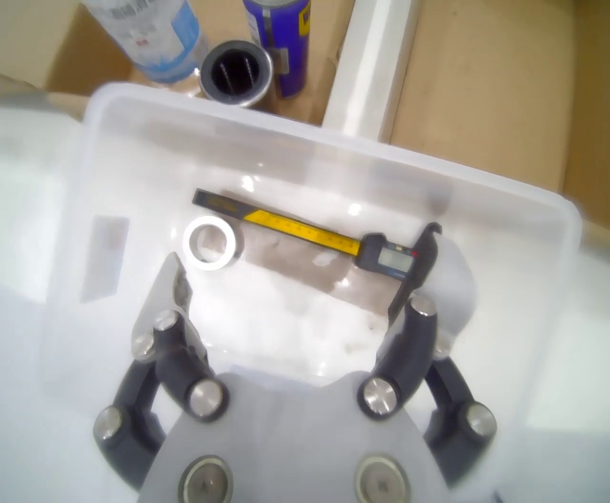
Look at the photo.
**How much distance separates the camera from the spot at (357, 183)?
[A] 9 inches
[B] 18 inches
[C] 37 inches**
A

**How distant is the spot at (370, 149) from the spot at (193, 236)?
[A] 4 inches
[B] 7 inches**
B

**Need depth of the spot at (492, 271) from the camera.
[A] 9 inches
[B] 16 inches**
A

